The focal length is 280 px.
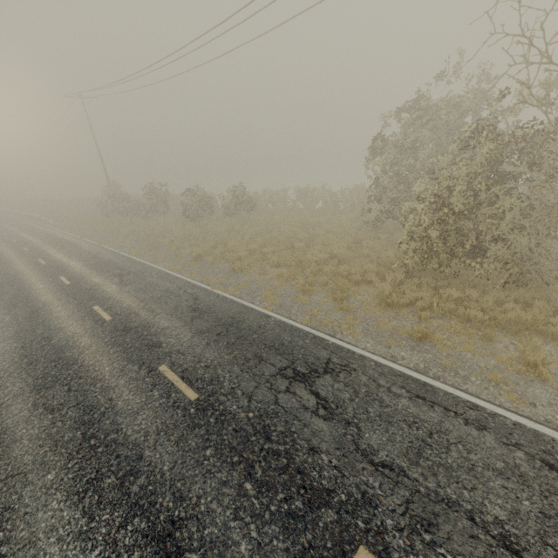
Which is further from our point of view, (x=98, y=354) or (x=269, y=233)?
(x=269, y=233)

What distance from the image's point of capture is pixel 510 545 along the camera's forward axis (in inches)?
142

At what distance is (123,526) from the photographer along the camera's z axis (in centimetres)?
436

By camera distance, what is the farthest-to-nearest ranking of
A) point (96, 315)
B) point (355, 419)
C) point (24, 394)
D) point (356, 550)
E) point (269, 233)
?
1. point (269, 233)
2. point (96, 315)
3. point (24, 394)
4. point (355, 419)
5. point (356, 550)

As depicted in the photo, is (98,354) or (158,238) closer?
(98,354)

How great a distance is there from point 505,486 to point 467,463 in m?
0.49

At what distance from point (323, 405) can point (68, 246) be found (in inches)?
923

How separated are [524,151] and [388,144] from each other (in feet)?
23.4

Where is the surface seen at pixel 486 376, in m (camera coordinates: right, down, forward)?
(4.71, 2.20, 6.32)

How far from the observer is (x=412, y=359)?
7020mm

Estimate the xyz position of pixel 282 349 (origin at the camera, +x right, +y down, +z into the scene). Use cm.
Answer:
(8, 193, 766)

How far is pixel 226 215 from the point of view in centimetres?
2312

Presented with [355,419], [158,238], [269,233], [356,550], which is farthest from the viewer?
[158,238]

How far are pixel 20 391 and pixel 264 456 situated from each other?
706cm

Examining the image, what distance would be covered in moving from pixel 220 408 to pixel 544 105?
34.9ft

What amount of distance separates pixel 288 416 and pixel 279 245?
449 inches

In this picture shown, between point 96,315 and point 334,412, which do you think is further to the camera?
point 96,315

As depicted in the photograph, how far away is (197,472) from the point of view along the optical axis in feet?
16.1

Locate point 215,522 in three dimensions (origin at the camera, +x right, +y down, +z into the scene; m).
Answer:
(-0.96, 3.68, 4.22)

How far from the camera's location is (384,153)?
47.5 ft

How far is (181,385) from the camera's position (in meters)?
6.80

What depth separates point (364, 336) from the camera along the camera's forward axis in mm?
8023

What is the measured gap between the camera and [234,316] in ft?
31.0
